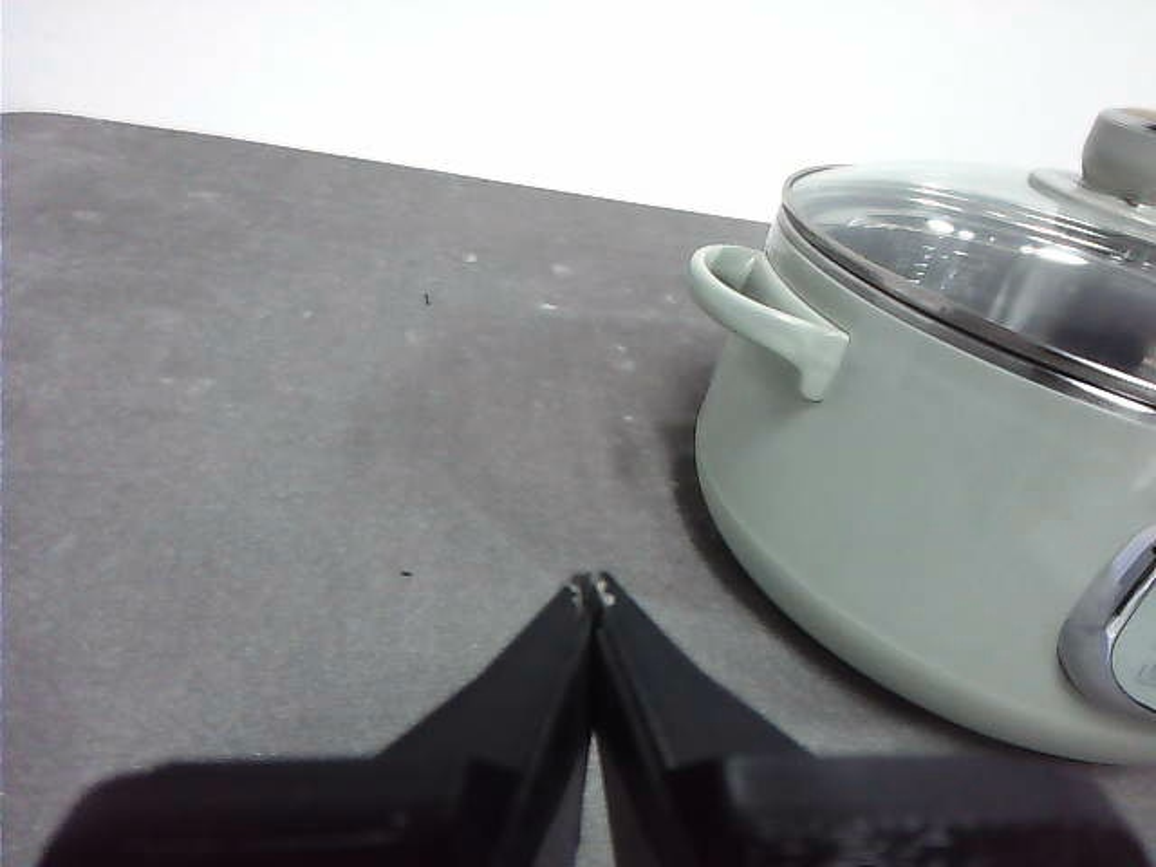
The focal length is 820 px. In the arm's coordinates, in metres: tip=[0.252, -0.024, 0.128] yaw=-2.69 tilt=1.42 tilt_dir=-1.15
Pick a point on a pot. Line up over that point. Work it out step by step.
Pot: pixel (923, 488)
Going straight down, the gripper lands: below the image
Offset right in the image ≈ 0.107 m
Offset up in the image ≈ 0.104 m
Image right, in the arm's axes = (cos(yaw), sin(yaw)) = (cos(-2.69), sin(-2.69)) = (-0.900, -0.436)
Image up, in the arm's axes = (-sin(yaw), cos(yaw)) = (0.436, -0.900)
Move = offset right × image right + offset up × image up = 0.107 × (-0.900, -0.436) + 0.104 × (0.436, -0.900) = (-0.051, -0.140) m
New position = tip + move = (0.252, -0.024) + (-0.051, -0.140) = (0.201, -0.164) m
Distance to move = √((-0.051)² + (-0.140)²) = 0.149 m
Lined up before moving (within 0.02 m)? 0.149 ≥ 0.02, so no
